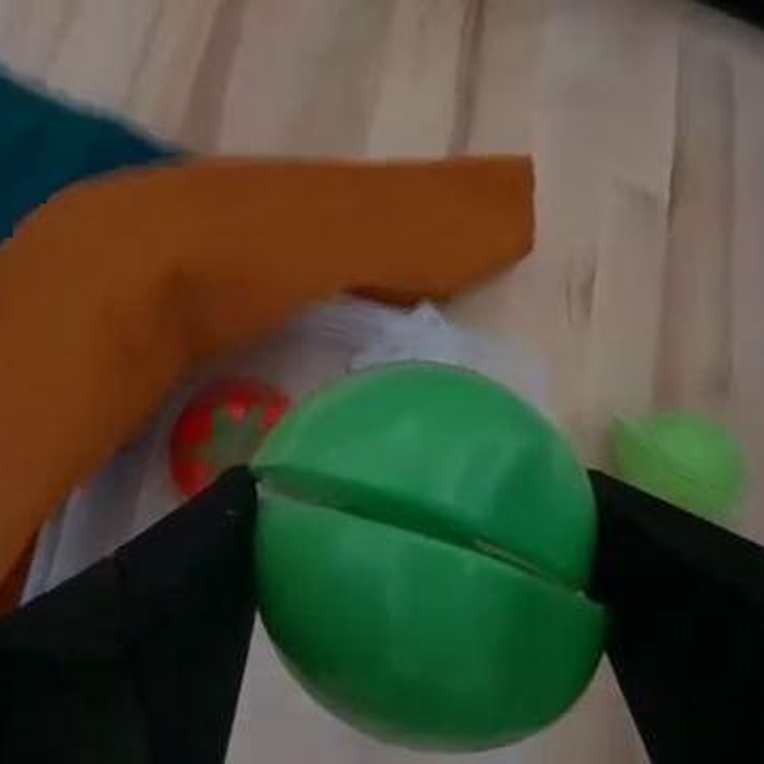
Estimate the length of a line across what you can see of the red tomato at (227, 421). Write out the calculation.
Physical size ≈ 4.8 cm
Opposite edges: (172, 476), (264, 385)
Size in pixels = √((264 - 172)² + (476 - 385)²) = 129 px
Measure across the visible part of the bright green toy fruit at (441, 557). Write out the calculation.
Physical size ≈ 4.4 cm
Opposite edges: (256, 572), (593, 545)
Size in pixels = √((593 - 256)² + (572 - 545)²) = 338 px
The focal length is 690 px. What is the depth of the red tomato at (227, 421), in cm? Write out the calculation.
Distance from the camera = focal length × physical size / size in pixels = 690 × 4.8 / 129 = 25.7 cm
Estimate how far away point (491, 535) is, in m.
0.081
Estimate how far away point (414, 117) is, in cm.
37.6
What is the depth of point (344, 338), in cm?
32.6
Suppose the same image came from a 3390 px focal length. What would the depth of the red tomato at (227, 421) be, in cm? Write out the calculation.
Distance from the camera = focal length × physical size / size in pixels = 3390 × 4.8 / 129 = 126.1 cm
